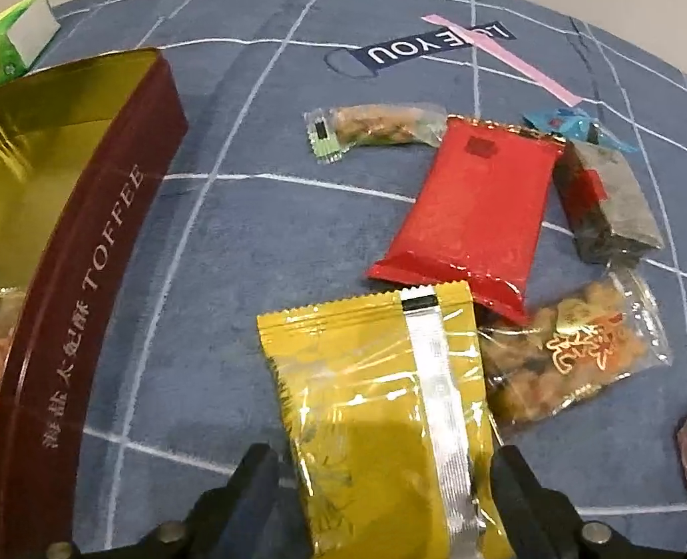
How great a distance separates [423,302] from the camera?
0.136 m

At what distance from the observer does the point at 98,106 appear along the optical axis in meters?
0.201

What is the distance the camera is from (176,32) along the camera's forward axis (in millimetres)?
260

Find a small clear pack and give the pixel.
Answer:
(377, 127)

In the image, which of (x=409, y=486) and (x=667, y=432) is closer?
(x=409, y=486)

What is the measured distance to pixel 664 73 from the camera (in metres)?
0.279

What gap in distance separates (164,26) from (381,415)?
336mm

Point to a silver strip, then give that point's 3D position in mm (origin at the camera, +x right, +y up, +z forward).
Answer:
(440, 413), at (30, -41, 120)

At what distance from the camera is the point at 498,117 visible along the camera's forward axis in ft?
0.695

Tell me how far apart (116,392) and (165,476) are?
0.040 m

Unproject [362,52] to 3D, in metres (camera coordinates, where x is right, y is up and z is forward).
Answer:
(0.009, 0.149, 0.238)

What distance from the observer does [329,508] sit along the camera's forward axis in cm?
10.9

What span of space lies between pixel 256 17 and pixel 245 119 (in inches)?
5.15

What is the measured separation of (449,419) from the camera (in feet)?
0.391

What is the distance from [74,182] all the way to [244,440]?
0.562 ft

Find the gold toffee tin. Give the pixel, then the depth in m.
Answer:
[104,280], 0.150 m

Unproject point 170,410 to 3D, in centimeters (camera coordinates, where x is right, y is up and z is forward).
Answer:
(-6.6, -4.6, 13.8)

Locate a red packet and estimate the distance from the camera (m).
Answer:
[477,214], 0.159 m

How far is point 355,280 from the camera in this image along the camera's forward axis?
163 mm

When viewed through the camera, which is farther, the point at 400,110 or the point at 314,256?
the point at 400,110

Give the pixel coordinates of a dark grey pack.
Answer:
[610, 200]

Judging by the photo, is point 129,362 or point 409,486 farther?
point 129,362
